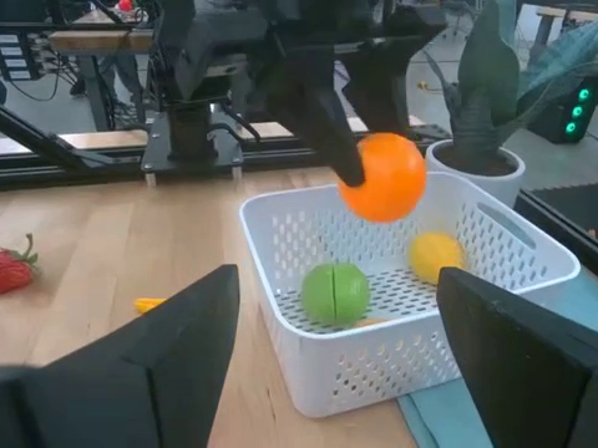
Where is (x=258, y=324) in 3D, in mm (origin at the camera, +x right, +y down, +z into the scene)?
(-32, 79, 320)

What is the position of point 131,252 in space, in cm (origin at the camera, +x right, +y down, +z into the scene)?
(-16.3, 2.7, 39.6)

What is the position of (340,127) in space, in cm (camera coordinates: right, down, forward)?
(2.3, -5.4, 22.5)

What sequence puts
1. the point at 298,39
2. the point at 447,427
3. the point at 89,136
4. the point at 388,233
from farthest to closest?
the point at 89,136
the point at 388,233
the point at 447,427
the point at 298,39

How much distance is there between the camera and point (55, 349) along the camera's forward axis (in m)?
0.296

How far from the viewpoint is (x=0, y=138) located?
62.3 centimetres

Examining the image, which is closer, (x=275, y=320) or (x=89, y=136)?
(x=275, y=320)

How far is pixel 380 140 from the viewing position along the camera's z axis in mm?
237

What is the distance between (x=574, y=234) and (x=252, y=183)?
36.1 centimetres

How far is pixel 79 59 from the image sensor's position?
1681 millimetres

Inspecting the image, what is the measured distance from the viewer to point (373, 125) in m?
0.276

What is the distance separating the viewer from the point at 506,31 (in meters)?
0.300

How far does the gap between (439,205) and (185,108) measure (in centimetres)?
31.8

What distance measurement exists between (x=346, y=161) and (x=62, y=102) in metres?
2.602

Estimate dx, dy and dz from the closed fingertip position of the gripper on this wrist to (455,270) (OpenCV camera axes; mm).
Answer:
(27, -6, -8)

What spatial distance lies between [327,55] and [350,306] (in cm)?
17.2

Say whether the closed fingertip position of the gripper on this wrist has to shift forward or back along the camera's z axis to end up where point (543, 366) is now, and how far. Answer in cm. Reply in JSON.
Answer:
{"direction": "back", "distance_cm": 4.2}

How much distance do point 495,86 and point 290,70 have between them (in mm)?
211

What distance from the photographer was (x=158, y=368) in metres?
0.059

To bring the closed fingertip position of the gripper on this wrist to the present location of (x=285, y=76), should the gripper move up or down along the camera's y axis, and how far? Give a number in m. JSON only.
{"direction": "up", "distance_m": 0.096}

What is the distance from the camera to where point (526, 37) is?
3253 millimetres

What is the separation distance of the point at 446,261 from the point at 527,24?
3.725m

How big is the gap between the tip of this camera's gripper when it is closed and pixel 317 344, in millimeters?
105

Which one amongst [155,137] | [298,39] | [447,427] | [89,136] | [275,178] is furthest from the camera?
[89,136]

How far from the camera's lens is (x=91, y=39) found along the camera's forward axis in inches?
61.72

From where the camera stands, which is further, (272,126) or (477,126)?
(272,126)
